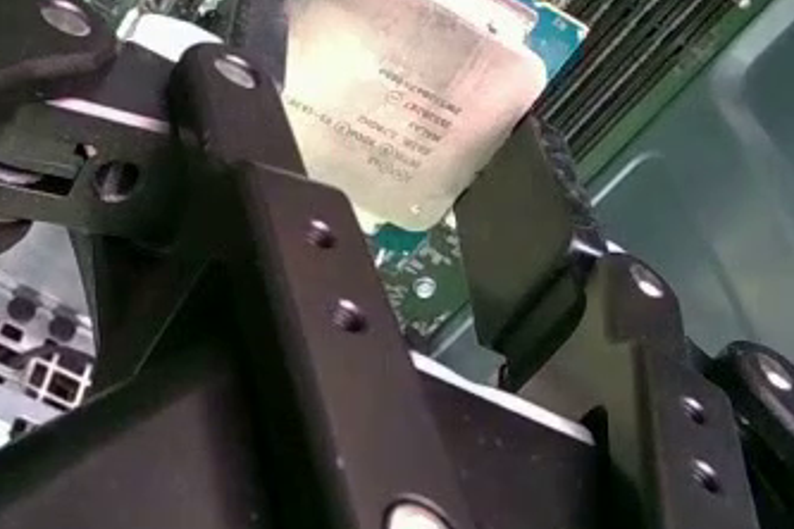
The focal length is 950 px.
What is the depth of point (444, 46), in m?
0.15
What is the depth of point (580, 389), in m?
0.11
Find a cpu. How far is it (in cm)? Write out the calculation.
Location: (416, 82)
Edge pixels: (284, 7), (505, 139)
Span in the image = √((505 - 284)² + (139 - 7)²) = 257 px
Actual span ≈ 4.3 cm
Distance = focal length · actual span / span in the image = 950 · 4.3 / 257 = 15.9 cm
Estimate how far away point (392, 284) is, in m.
0.33
